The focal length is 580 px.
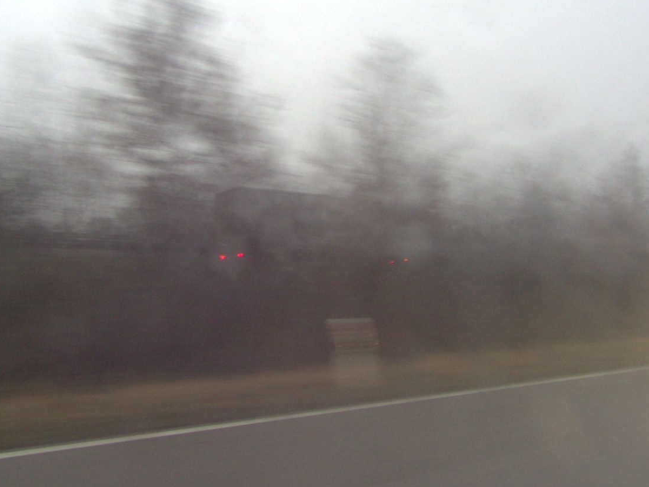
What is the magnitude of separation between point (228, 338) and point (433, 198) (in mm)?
6697

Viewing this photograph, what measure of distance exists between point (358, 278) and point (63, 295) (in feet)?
23.6

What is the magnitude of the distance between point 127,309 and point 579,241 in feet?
55.7

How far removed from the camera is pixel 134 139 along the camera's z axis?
11.6 m

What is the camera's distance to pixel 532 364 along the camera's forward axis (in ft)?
33.7

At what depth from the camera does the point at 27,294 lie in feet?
28.2

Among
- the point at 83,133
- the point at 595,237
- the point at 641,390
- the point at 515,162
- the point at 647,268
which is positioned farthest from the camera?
the point at 647,268

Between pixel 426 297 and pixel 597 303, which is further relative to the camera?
pixel 597 303

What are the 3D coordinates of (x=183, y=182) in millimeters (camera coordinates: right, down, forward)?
(-2677, -1120, 10799)

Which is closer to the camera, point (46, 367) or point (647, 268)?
point (46, 367)

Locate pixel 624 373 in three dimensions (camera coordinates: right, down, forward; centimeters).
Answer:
(463, 197, 983)

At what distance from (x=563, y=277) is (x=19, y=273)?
52.6 feet

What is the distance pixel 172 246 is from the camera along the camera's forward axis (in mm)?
11139

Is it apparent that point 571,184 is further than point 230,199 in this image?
Yes

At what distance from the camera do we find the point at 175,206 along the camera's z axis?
1067 cm

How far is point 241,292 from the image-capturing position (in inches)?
502

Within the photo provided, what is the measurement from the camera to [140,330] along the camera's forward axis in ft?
29.5

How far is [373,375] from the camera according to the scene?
851cm

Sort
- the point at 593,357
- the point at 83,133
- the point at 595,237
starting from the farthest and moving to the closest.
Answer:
1. the point at 595,237
2. the point at 593,357
3. the point at 83,133

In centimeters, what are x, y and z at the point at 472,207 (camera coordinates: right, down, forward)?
(385, -90, 1622)

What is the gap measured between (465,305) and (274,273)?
5.62 m

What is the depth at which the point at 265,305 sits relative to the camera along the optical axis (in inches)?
454

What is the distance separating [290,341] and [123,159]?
477cm
